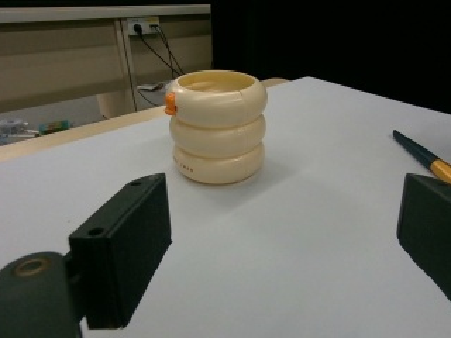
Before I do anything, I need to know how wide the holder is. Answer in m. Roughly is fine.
0.10 metres
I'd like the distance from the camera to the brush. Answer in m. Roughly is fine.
0.34 metres
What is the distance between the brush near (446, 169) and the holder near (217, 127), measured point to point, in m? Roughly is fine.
0.26 metres
